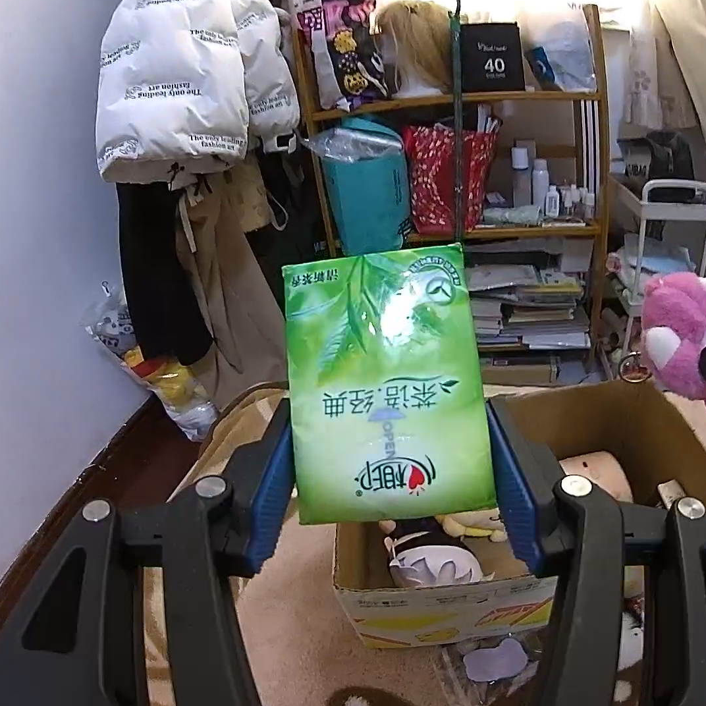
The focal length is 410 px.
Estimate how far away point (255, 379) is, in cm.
106.1
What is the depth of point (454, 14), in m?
0.71
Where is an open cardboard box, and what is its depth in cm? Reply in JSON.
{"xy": [695, 448], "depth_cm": 20.7}
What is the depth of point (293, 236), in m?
1.07
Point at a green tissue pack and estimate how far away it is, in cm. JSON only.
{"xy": [386, 382], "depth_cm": 9.9}
